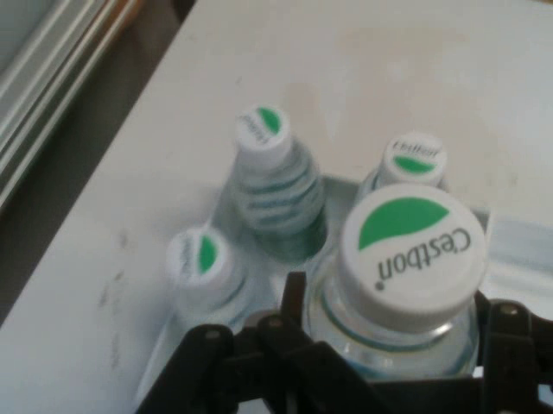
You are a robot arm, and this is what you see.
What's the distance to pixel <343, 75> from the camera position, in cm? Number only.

51.1

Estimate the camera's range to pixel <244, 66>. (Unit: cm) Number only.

52.8

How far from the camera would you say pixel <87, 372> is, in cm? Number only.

42.6

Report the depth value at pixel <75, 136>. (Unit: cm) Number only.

53.6

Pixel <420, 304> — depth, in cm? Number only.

11.3

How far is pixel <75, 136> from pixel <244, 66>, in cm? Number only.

18.6

